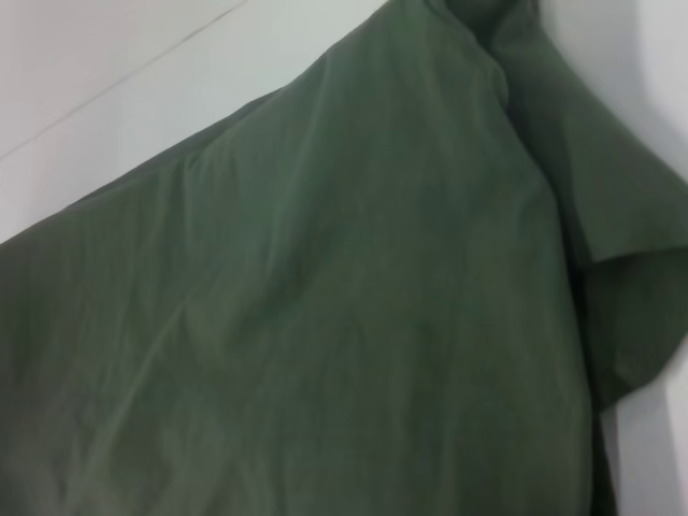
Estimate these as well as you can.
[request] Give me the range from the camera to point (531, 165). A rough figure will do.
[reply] ~8 inches
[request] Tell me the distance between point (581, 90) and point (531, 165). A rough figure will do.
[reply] ~1 inch
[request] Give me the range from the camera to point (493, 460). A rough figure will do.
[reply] ~8 inches
